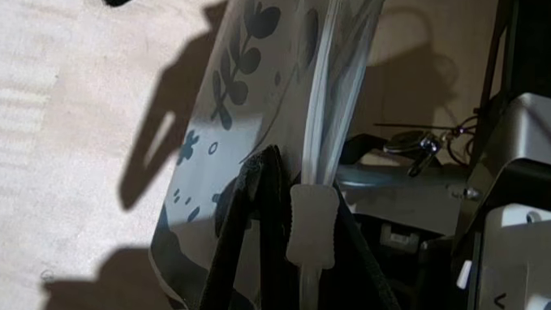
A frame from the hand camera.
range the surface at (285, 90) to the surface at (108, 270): 5 in
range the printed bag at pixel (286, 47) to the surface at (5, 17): 6 in
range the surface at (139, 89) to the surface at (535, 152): 11 in
